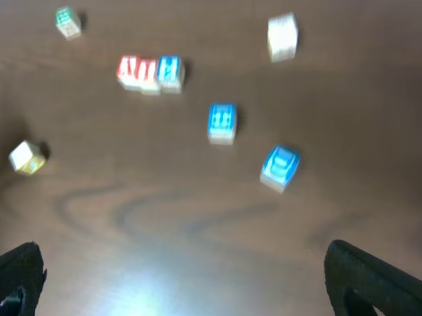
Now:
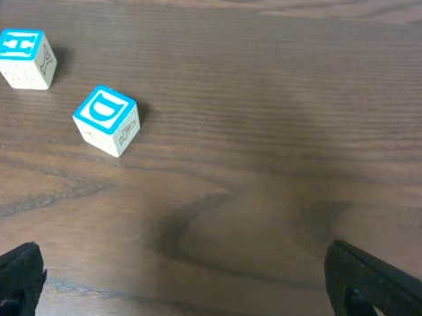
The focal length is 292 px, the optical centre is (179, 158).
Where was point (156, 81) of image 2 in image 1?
[305, 130]
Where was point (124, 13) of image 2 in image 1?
[277, 75]
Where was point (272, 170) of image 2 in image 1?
[390, 197]
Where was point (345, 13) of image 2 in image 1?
out of view
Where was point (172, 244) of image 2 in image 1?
[321, 240]
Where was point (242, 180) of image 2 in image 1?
[367, 203]
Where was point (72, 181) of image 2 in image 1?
[258, 199]
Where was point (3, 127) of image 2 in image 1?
[212, 164]
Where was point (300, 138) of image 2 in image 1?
[414, 174]
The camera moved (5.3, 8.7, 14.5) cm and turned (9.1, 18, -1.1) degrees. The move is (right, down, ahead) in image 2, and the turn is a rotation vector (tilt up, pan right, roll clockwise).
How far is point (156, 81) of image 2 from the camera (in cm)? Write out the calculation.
In image 1: (305, 130)
Lens distortion: small
With the camera's turn undone = (305, 130) rotated by (-9.1, -18, 1.1) degrees = (206, 179)
Parallax in y = 179 − 81 = 98 px
Pixels from centre = 179 − 158 = 21 px
Depth = (focal length × move down − pixels from centre × move ahead) / parallax = (292 × 8.7 − 21 × 14.5) / 98 = (2540.4 − 304.5) / 98 = 2235.9 / 98 = 22.8 cm
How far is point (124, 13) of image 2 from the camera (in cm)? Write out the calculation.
In image 1: (277, 75)
Lens distortion: small
With the camera's turn undone = (277, 75) rotated by (-9.1, -18, 1.1) degrees = (181, 128)
Parallax in y = 128 − 13 = 115 px
Pixels from centre = 128 − 158 = -30 px
Depth = (focal length × move down − pixels from centre × move ahead) / parallax = (292 × 8.7 − (-30) × 14.5) / 115 = (2540.4 − (-435)) / 115 = 2975.4 / 115 = 25.9 cm
